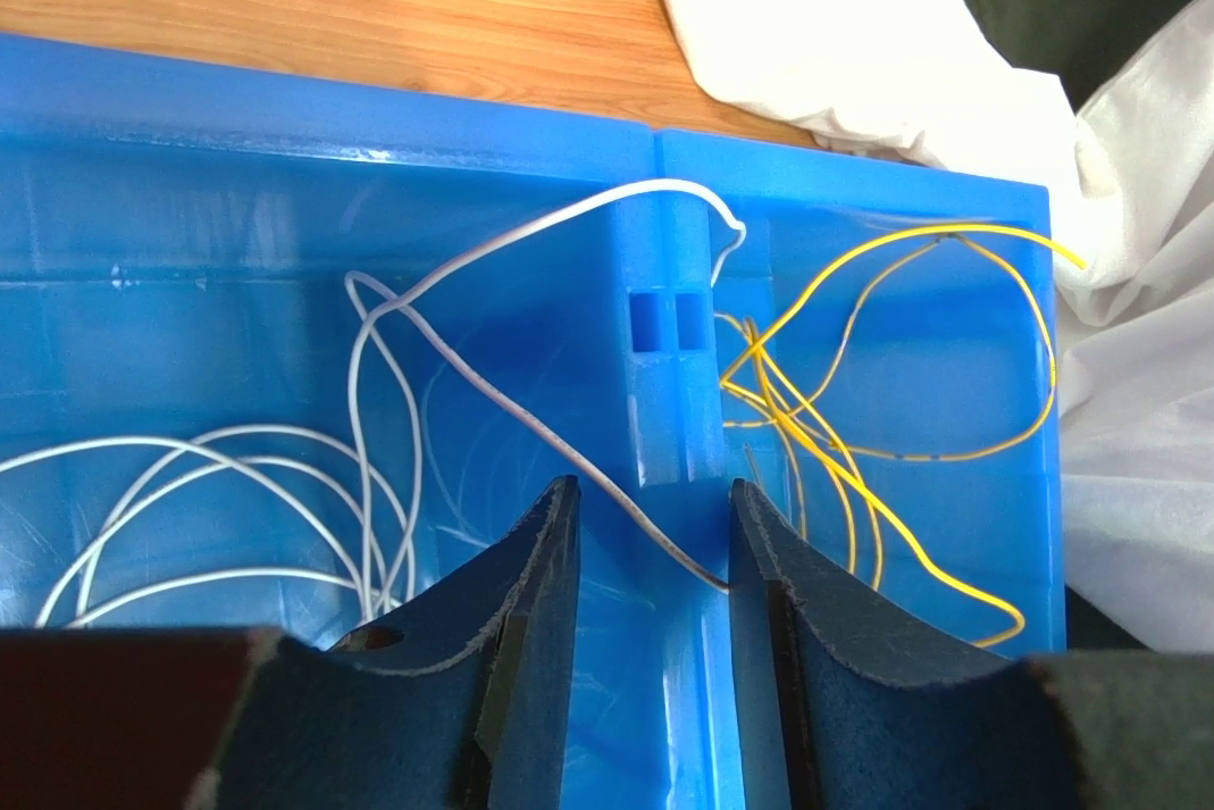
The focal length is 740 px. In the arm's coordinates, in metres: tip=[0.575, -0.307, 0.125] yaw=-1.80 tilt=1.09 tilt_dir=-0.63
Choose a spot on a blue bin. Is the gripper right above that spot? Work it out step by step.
Blue bin: at (162, 194)
Spot straight below the gripper: (656, 501)
Gap right in the image ≈ -0.086 m
Gap up in the image ≈ 0.050 m
Image right, in the arm's axes = (cos(yaw), sin(yaw)) = (cos(-1.80), sin(-1.80)) = (-0.227, -0.974)
Image up, in the arm's axes = (-sin(yaw), cos(yaw)) = (0.974, -0.227)
Move = gap right × image right + gap up × image up = -0.086 × (-0.227, -0.974) + 0.050 × (0.974, -0.227) = (0.068, 0.072) m
New position = tip + move = (0.575, -0.307) + (0.068, 0.072) = (0.643, -0.235) m
Length of the move = √(0.068² + 0.072²) = 0.099 m
Lined up (within 0.02 m)? 0.099 ≥ 0.02, so no
